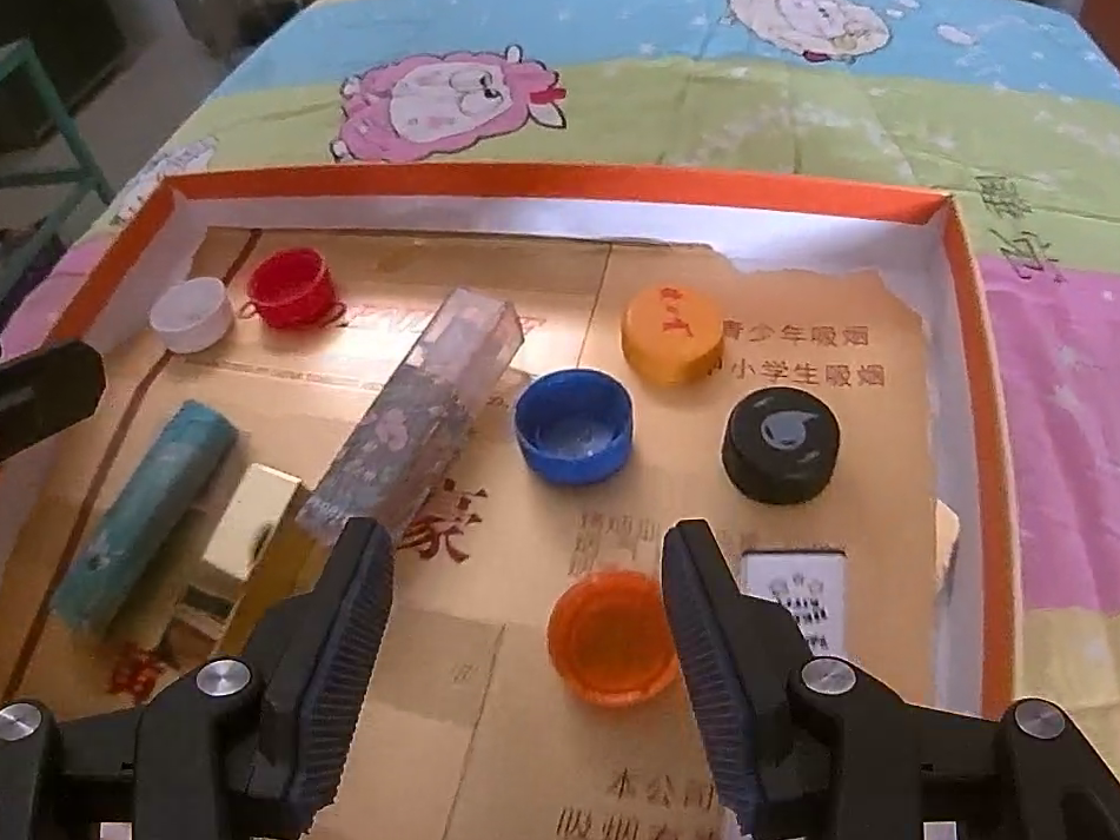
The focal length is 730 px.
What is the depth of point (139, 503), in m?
0.188
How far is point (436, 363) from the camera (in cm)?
18.9
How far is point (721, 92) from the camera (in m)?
0.302
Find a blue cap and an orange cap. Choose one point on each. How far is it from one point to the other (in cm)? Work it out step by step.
Blue cap: at (576, 416), depth: about 19.2 cm
Orange cap: at (674, 325), depth: about 20.1 cm
Difference in the image plane: about 3.7 cm
Depth difference = 20.1 - 19.2 = 0.9 cm
Straight-line distance = sqrt(difference in the image plane^2 + depth difference^2) = sqrt(3.7^2 + 0.9^2) = 3.8 cm
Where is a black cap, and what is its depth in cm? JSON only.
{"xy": [779, 437], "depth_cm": 16.8}
